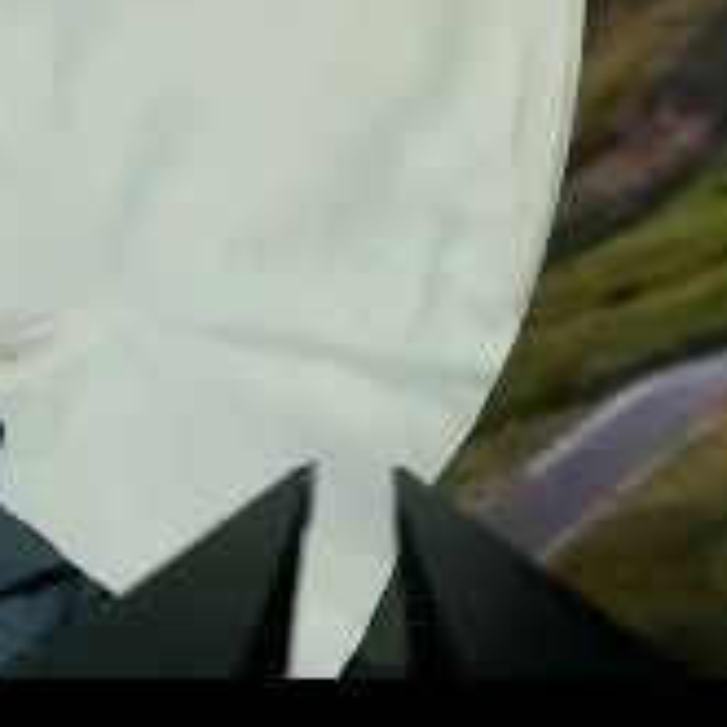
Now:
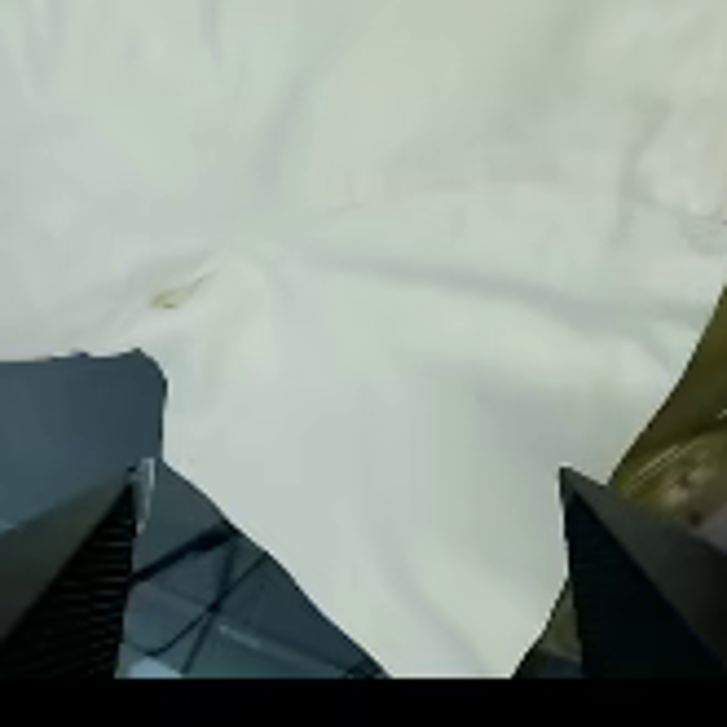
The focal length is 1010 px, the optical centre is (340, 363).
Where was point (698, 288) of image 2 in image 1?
[483, 358]
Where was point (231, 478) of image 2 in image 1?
[68, 518]
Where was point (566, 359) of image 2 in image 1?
[379, 413]
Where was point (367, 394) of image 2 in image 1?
[203, 441]
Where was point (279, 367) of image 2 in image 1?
[119, 416]
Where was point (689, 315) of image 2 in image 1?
[476, 379]
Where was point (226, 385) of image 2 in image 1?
[66, 432]
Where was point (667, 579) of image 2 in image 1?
on the gripper
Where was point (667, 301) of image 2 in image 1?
[460, 368]
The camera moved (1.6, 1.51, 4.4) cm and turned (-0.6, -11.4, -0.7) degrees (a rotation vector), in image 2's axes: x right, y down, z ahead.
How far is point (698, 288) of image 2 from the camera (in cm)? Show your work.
In image 1: (483, 358)
Lens distortion: small
Without the rotation = (483, 358) rotated by (0.6, 11.4, 0.7) degrees = (697, 350)
Shift in y = 350 - 288 = 62 px
Pixels from centre = 350 - 363 = -13 px
Depth = (focal length * move down - pixels from centre * move ahead) / shift = (1010 * 1.51 - (-13) * 4.4) / 62 = (1525.1 - (-57.2)) / 62 = 1582.3 / 62 = 25.5 cm
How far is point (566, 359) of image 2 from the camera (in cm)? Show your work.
In image 1: (379, 413)
Lens distortion: small
Without the rotation = (379, 413) rotated by (0.6, 11.4, 0.7) degrees = (584, 405)
Shift in y = 405 - 359 = 46 px
Pixels from centre = 405 - 363 = 42 px
Depth = (focal length * move down - pixels from centre * move ahead) / shift = (1010 * 1.51 - 42 * 4.4) / 46 = (1525.1 - 184.8) / 46 = 1340.3 / 46 = 29.1 cm
